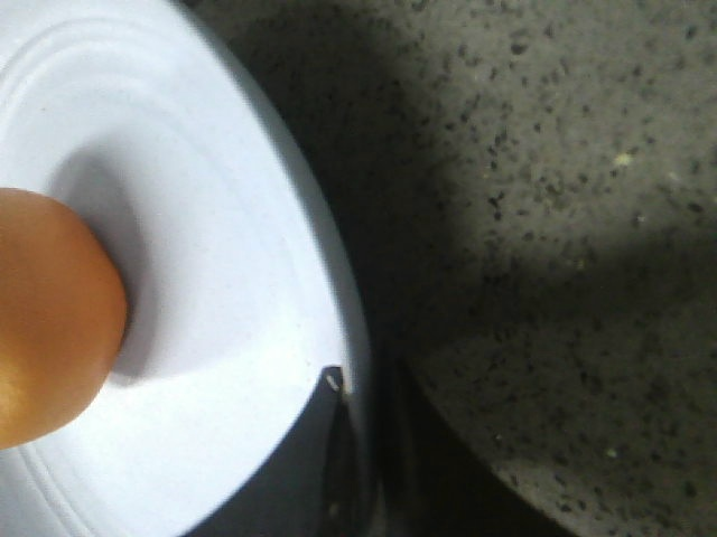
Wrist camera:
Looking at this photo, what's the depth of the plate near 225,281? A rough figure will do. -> 6 in
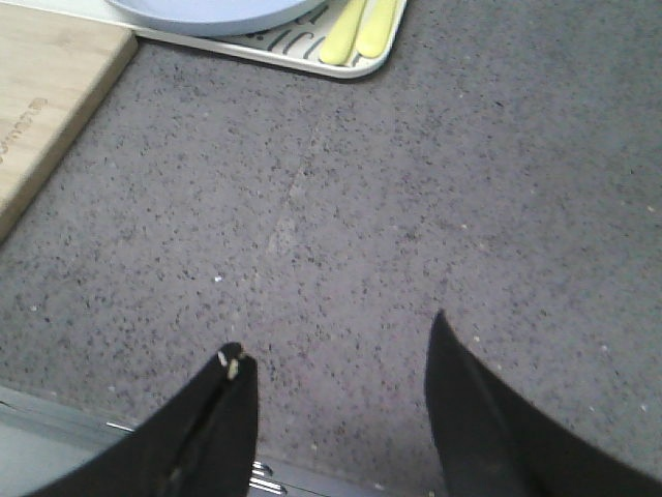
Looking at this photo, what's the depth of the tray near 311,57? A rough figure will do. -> 15 in
